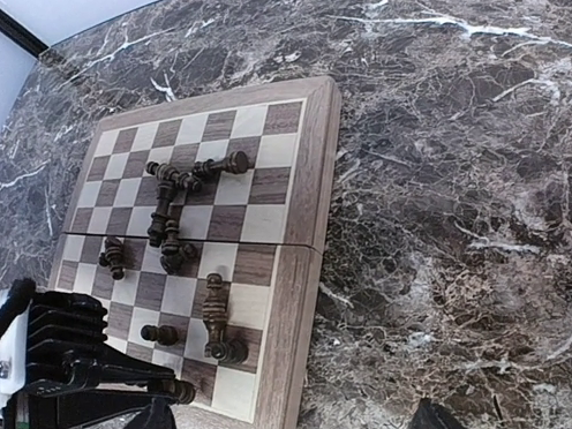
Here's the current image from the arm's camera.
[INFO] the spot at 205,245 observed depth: 0.294 metres
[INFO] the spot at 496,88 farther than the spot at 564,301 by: 0.068 metres
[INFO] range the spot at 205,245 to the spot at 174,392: 0.115 metres
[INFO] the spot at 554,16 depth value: 0.266 metres
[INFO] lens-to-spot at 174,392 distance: 0.214 metres
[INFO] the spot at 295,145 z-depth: 0.293 metres
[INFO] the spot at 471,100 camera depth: 0.274 metres
